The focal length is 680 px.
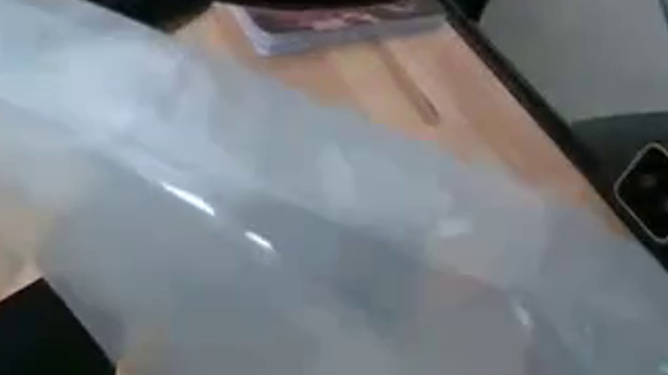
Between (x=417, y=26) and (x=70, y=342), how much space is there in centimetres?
51.1

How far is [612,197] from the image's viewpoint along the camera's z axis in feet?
1.462

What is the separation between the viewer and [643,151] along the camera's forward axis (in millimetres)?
423

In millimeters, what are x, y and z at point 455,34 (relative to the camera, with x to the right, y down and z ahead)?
(97, -124, 562)

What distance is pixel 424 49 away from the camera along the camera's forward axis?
541mm

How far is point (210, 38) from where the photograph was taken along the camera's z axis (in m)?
0.506

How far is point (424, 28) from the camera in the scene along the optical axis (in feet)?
1.839

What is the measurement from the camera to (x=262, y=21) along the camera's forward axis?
0.522 m

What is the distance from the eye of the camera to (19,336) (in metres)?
0.070

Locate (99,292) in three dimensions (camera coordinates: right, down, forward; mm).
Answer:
(-28, 12, 77)

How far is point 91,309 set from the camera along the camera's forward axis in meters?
0.079

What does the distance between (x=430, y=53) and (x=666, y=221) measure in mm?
208

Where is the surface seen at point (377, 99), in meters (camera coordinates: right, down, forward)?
(0.030, -0.063, 0.489)

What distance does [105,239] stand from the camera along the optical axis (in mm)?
74
